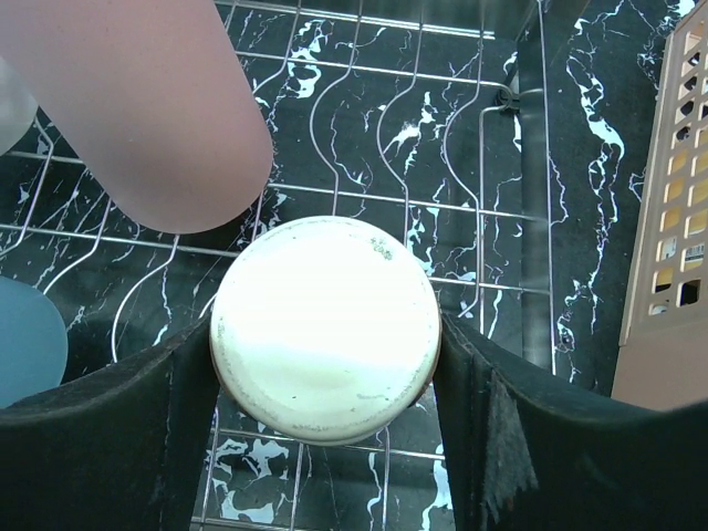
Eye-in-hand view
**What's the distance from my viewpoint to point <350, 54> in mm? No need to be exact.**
313

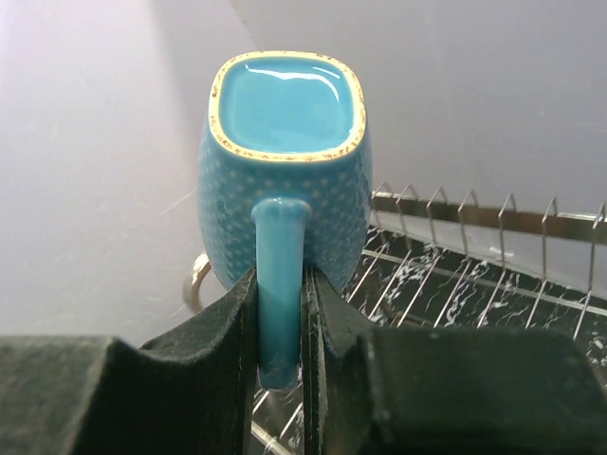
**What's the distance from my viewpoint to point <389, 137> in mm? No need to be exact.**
688

